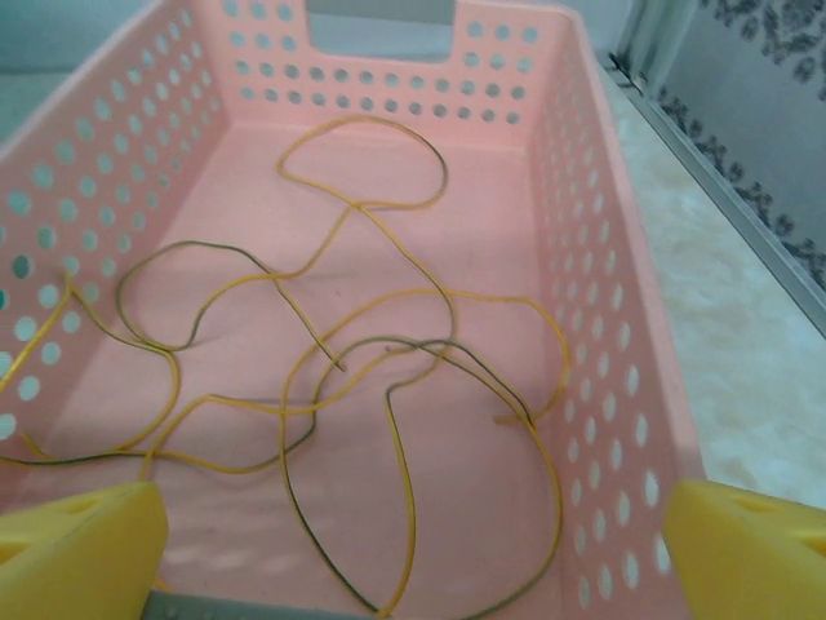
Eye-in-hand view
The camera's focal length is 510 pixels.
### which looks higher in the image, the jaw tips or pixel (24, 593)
The jaw tips.

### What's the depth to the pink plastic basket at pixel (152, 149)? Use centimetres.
24.3 cm.

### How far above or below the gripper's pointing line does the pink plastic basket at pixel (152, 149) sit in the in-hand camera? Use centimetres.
Up 3.9 cm.

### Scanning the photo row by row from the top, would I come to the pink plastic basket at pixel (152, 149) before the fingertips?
Yes.

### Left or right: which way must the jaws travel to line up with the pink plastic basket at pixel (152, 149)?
Left.

